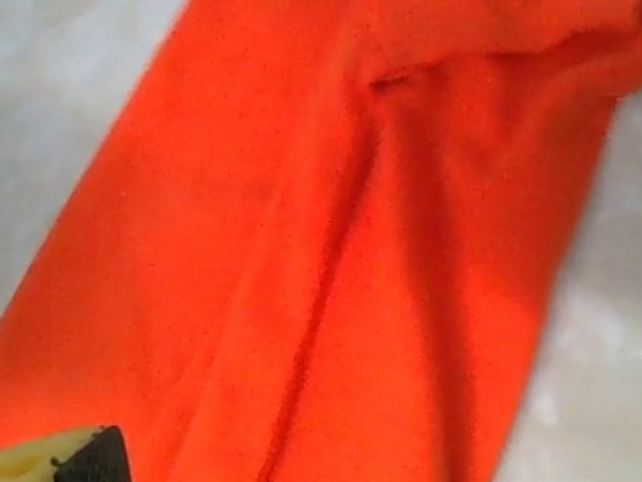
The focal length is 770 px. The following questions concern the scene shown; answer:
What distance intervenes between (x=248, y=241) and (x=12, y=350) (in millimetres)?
86

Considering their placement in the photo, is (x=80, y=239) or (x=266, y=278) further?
(x=80, y=239)

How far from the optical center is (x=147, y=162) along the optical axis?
0.863 ft

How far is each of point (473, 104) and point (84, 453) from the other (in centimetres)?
16.4

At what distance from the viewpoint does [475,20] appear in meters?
0.222

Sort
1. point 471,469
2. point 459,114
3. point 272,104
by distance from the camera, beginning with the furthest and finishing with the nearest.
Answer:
point 272,104
point 459,114
point 471,469

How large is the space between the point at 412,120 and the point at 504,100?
2.8cm

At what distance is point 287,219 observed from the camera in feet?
0.759

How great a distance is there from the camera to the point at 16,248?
27.9cm

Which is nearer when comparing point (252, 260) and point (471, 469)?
point (471, 469)

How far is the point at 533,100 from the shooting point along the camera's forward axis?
21.8 cm

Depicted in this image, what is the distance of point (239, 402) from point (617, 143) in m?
0.132

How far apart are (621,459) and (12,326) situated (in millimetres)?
192

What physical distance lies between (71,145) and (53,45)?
4.6 centimetres

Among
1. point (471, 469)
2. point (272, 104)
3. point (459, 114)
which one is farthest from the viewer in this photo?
point (272, 104)

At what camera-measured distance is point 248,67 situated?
0.859 ft

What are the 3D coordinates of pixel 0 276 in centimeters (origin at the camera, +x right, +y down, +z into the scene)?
(-11.0, 1.2, 27.8)

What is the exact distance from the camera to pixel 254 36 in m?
0.265

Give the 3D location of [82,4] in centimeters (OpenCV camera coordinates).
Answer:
(-9.3, -9.3, 30.2)

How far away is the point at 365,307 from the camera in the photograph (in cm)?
21.7

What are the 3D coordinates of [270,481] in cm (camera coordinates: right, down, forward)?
(-1.3, 6.4, 21.5)

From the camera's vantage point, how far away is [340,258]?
22.2 centimetres

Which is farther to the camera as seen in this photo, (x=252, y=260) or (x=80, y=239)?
(x=80, y=239)
